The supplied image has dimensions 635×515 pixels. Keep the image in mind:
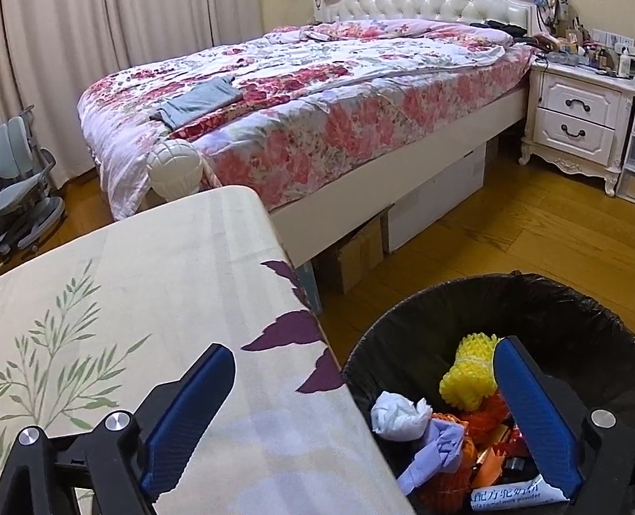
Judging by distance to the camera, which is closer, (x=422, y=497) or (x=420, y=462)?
(x=420, y=462)

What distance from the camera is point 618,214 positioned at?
117.6cm

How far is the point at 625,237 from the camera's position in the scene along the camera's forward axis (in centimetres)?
106.4

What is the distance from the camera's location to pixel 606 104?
42.67 inches

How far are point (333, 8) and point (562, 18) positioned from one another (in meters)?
1.733

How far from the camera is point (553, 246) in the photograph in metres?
1.109

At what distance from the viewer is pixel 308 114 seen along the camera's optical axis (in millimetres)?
692

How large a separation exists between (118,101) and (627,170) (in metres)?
2.177

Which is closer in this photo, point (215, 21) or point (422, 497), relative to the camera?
point (422, 497)

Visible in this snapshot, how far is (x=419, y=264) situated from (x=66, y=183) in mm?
2721

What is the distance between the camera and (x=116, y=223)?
1.173 feet

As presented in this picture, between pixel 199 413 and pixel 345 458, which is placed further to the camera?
pixel 345 458

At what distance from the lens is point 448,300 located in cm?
31.7

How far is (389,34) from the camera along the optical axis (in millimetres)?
1453

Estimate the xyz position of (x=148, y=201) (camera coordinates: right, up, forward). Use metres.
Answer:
(-0.307, 0.098, 0.595)

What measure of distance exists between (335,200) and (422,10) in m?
1.822

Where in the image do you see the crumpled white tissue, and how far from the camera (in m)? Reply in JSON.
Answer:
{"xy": [399, 415], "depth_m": 0.244}

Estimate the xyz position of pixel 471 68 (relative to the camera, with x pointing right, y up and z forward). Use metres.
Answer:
(0.505, 0.644, 1.017)
